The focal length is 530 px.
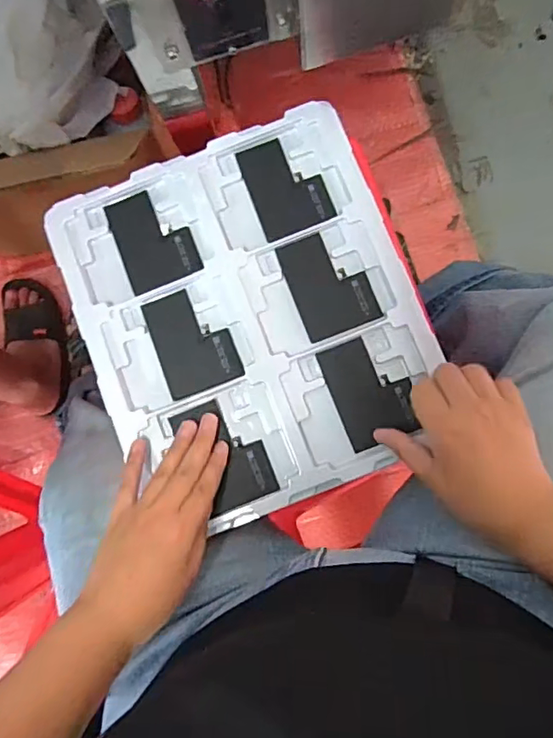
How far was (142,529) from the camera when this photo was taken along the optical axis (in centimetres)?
38.5

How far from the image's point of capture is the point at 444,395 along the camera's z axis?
37.2 cm

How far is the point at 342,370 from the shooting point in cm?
45.6

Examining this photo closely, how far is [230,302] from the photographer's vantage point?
45.9 cm

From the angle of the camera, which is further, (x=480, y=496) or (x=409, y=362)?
(x=409, y=362)

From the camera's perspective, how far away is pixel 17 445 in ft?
3.25

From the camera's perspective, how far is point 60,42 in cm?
66.2

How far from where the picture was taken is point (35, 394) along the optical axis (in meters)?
0.93

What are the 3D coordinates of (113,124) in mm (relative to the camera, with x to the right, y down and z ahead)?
(-229, -343, 725)

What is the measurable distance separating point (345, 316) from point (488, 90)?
2.498 ft

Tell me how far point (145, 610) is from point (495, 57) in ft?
3.52

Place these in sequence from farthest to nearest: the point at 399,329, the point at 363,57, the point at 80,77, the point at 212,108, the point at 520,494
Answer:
1. the point at 363,57
2. the point at 212,108
3. the point at 80,77
4. the point at 399,329
5. the point at 520,494

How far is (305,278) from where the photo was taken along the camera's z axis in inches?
18.23

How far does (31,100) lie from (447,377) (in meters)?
0.63

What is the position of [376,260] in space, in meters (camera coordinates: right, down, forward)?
(0.087, -0.095, 0.455)

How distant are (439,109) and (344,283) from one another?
69.8 cm

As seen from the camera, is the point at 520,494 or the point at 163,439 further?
the point at 163,439

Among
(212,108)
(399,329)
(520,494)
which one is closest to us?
(520,494)

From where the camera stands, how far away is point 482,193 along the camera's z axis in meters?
0.97

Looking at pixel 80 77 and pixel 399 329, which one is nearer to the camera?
pixel 399 329

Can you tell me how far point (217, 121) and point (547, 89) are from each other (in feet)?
2.02

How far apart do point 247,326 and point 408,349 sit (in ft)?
0.45

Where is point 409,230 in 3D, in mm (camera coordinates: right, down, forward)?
(240, -250, 942)
